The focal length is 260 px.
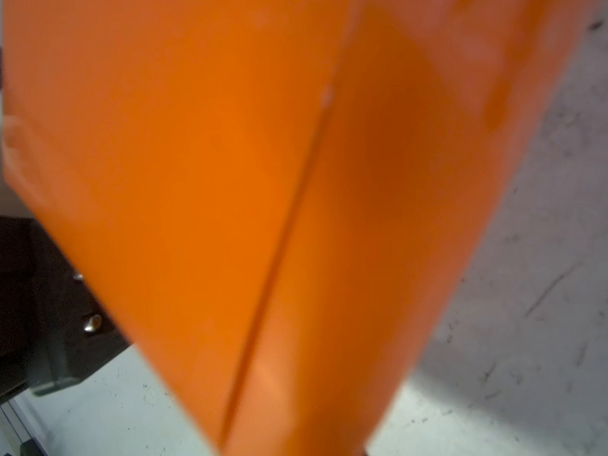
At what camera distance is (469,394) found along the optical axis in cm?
9.4

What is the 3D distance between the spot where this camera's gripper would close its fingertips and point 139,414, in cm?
19.7

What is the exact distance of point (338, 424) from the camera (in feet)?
0.210

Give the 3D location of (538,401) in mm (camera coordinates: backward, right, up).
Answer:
(-84, 78, -54)

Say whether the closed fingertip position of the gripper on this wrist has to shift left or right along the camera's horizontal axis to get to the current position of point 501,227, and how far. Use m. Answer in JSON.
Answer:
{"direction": "right", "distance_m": 0.064}

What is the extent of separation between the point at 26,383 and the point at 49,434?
12.78 inches

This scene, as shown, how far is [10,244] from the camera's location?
101 millimetres

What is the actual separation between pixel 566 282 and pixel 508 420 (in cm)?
5.0

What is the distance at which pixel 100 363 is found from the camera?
113 millimetres

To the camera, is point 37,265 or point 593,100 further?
point 37,265

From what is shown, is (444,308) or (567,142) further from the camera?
(444,308)

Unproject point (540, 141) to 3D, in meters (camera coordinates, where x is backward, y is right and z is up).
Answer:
(-0.078, 0.075, 0.026)

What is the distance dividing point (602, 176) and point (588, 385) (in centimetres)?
6.0

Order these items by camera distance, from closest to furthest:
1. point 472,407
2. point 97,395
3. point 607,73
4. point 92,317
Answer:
point 607,73, point 472,407, point 92,317, point 97,395

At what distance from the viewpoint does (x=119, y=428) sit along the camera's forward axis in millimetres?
230

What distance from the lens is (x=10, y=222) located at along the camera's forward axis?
103mm

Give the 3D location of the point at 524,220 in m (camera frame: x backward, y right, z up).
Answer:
(-0.081, 0.073, 0.002)

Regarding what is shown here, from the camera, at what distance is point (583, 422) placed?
0.079 meters

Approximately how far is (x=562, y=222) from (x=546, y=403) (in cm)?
5.6

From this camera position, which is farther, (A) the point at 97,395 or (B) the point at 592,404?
(A) the point at 97,395

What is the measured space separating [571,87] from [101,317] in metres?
0.190

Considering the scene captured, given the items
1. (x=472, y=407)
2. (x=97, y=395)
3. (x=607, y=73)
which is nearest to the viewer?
(x=607, y=73)

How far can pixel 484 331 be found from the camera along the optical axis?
3.53 inches

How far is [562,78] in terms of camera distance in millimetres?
74

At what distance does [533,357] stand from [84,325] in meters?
0.170

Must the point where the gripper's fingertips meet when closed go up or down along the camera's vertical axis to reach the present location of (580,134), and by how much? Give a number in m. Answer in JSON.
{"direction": "up", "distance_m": 0.074}

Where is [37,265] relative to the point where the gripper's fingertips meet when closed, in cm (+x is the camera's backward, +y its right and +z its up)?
(-1.3, -11.0, 3.4)
